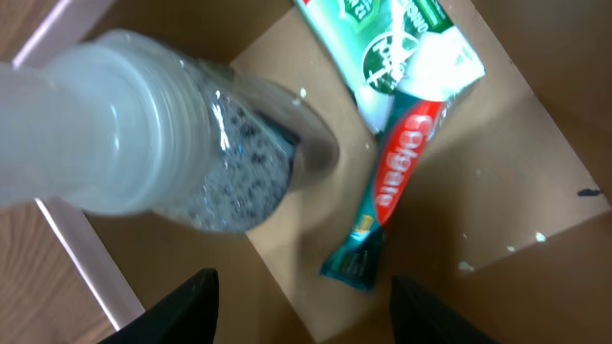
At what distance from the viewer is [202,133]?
81 mm

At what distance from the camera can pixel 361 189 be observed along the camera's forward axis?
0.18 meters

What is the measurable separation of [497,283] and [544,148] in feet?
0.24

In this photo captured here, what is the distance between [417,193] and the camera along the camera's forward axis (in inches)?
6.95

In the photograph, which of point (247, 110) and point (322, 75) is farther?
point (322, 75)

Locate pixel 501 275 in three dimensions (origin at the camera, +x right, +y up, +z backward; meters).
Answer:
(0.100, -0.053, -0.158)

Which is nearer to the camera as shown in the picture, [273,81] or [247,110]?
[247,110]

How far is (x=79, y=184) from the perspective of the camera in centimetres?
6.6

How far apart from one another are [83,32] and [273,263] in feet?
0.53

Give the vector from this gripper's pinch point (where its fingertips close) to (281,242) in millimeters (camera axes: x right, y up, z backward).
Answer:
(-16, -12, -111)

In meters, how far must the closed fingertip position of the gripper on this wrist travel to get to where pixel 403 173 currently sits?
0.07

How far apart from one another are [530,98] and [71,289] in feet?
1.21

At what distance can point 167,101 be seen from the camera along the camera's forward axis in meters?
0.07

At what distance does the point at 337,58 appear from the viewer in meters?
0.15

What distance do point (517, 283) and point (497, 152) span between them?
65 millimetres

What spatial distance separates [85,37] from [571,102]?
0.637 feet

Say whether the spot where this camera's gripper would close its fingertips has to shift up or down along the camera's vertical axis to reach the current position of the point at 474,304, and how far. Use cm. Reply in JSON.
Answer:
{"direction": "down", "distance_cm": 3.2}

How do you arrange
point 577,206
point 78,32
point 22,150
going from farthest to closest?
point 577,206 → point 78,32 → point 22,150

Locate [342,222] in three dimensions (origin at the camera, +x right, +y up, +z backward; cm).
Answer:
(2.2, -3.0, -19.1)

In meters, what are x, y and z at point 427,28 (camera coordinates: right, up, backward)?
(0.053, 0.064, -0.135)

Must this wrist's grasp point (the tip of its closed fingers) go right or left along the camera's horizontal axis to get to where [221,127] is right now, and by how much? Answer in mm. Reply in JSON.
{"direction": "left", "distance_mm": 23}

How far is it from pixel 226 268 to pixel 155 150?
12.1 centimetres

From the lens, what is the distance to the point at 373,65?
5.75 inches

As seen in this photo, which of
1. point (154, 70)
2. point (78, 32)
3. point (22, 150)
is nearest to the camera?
point (22, 150)

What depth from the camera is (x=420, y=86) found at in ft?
0.41

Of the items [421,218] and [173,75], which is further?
[421,218]

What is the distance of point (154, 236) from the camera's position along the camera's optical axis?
0.15 m
